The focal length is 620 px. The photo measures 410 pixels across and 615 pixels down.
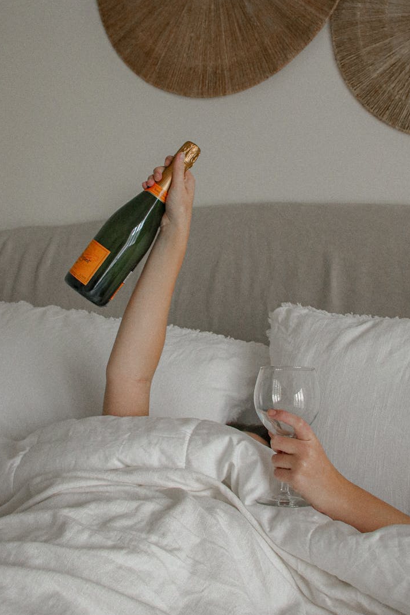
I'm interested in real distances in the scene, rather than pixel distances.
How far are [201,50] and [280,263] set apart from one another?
0.74 metres

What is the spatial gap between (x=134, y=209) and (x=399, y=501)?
2.38 feet

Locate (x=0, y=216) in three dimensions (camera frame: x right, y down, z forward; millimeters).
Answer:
(-727, -326, 2217)

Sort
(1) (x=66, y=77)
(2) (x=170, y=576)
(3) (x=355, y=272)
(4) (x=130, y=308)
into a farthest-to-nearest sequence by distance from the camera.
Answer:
(1) (x=66, y=77) → (3) (x=355, y=272) → (4) (x=130, y=308) → (2) (x=170, y=576)

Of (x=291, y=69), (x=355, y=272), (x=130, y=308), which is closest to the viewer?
(x=130, y=308)

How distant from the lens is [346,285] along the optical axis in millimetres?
1438

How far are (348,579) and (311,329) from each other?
551 mm

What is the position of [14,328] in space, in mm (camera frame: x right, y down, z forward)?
(-437, 48, 1433)

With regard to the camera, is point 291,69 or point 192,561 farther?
point 291,69

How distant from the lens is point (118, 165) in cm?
202

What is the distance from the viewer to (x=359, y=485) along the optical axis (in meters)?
1.05

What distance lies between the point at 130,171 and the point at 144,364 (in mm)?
982

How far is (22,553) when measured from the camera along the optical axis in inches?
27.6

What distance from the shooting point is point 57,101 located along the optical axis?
2.12 meters

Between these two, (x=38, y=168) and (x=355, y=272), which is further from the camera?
(x=38, y=168)

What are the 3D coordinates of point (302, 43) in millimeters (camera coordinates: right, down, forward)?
(266, -721, 1699)

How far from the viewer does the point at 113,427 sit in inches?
38.2

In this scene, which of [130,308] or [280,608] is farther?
[130,308]

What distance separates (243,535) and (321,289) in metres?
0.77

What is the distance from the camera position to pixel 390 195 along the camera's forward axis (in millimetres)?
1637

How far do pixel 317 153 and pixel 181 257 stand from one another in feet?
2.33

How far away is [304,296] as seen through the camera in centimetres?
148

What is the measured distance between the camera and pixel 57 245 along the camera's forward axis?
6.02 feet
